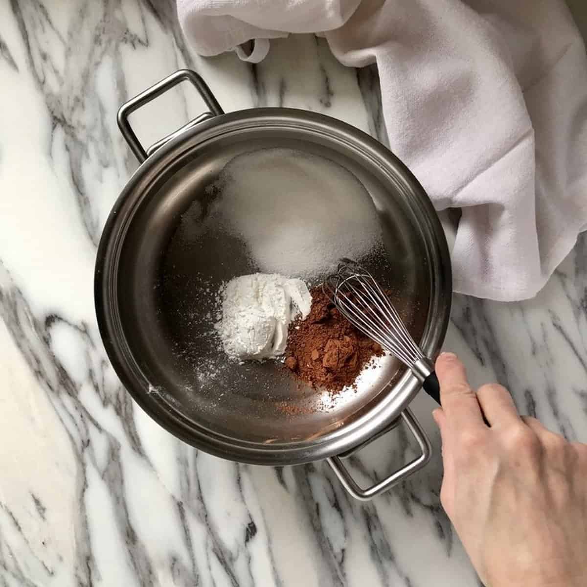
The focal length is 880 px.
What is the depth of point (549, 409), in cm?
66.2
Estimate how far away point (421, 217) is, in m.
0.603
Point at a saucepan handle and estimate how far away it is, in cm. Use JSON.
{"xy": [394, 475], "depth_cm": 60.4}
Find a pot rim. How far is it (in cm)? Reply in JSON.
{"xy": [123, 351], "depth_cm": 60.4}
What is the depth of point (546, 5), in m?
0.621
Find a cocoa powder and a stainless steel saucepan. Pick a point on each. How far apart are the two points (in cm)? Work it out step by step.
Cocoa powder: pixel (327, 346), depth ≈ 61.3 cm
Stainless steel saucepan: pixel (197, 266), depth ≈ 63.5 cm
Offset across the image ≈ 10.9 cm
Depth offset = 63.5 - 61.3 = 2.2 cm
Total distance = sqrt(offset across the image^2 + depth offset^2) = sqrt(10.9^2 + 2.2^2) = 11.1 cm
